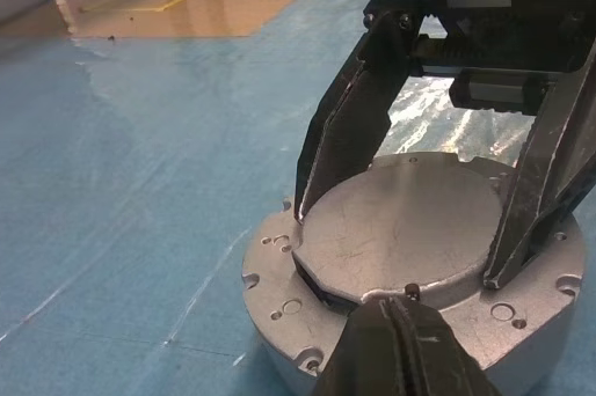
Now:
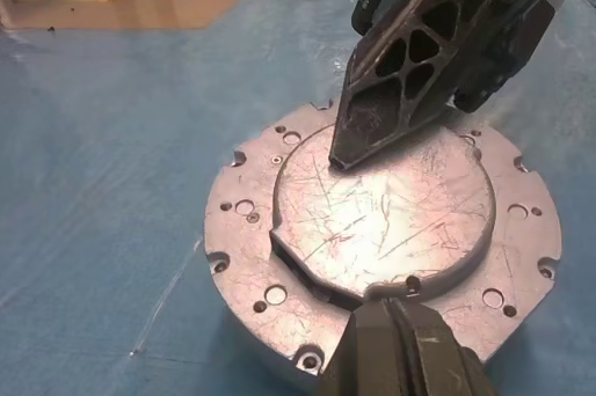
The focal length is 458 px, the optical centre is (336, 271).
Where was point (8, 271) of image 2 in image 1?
[65, 263]
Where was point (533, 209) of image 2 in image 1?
moved
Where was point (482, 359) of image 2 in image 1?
on the gripper
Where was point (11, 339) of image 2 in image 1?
[65, 323]
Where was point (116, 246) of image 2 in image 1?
[158, 244]
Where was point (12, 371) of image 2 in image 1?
[64, 351]
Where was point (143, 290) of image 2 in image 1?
[179, 285]
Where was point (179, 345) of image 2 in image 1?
[207, 337]
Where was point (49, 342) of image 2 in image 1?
[96, 327]
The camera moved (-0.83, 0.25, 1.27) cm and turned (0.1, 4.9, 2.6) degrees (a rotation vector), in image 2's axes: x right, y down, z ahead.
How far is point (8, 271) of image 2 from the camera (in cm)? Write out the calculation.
Match in image 1: (65, 263)
Lens distortion: too large to triangulate
Estimated depth ≈ 17.8 cm
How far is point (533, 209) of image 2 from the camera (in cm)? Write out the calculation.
Match in image 1: it moved, so can't triangulate
Estimated depth ≈ 12.3 cm
